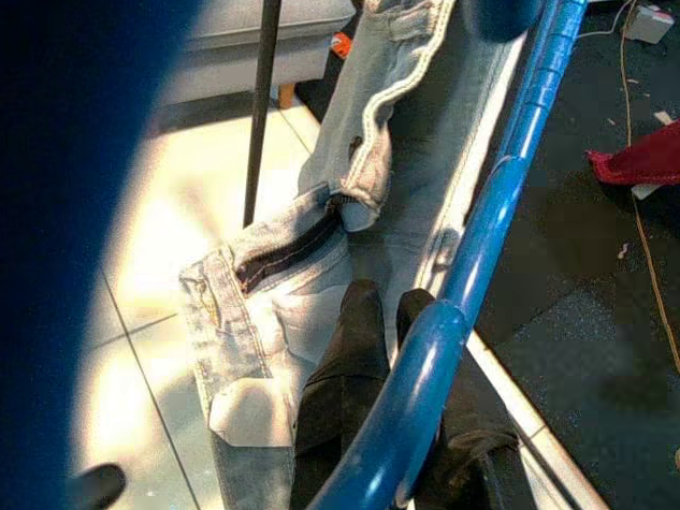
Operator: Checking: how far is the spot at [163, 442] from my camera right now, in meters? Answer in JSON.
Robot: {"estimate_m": 0.71}
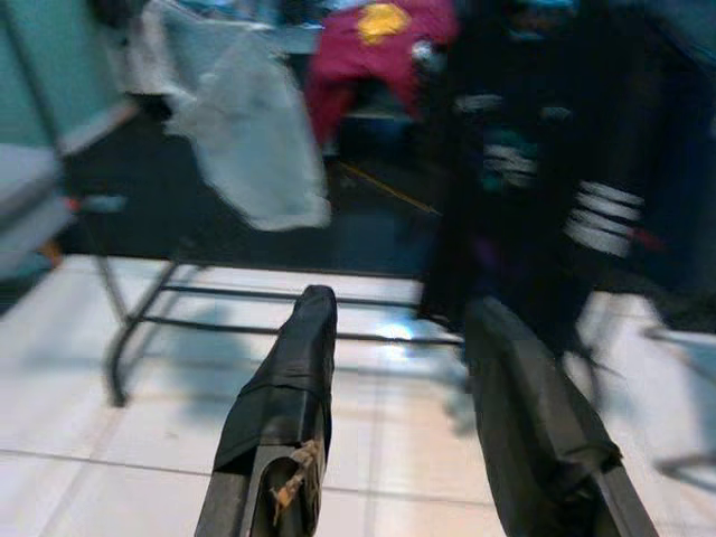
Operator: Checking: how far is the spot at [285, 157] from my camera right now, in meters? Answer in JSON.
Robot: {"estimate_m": 0.61}
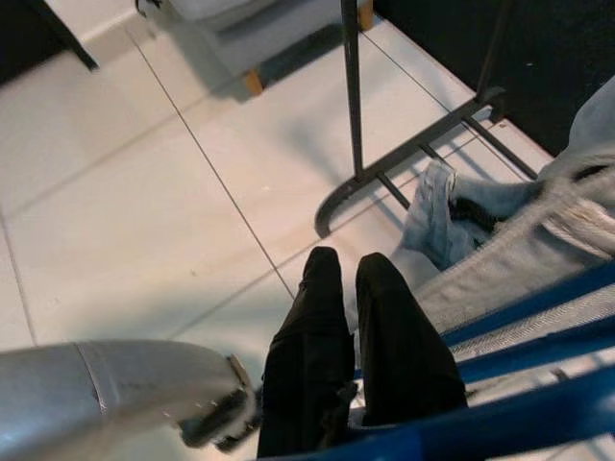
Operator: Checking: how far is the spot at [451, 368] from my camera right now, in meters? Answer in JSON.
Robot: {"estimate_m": 0.08}
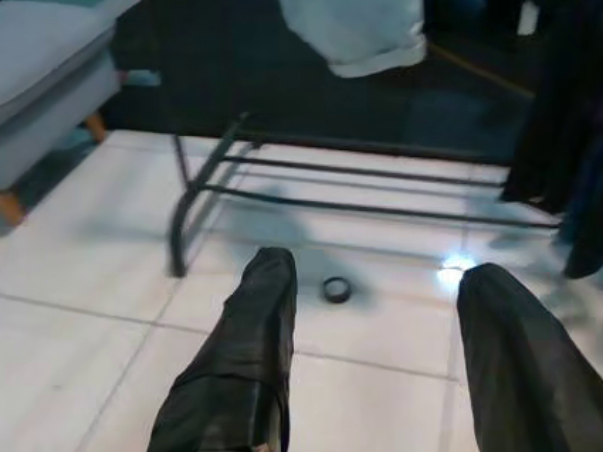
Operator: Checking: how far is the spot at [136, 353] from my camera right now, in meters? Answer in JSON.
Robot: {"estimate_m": 1.05}
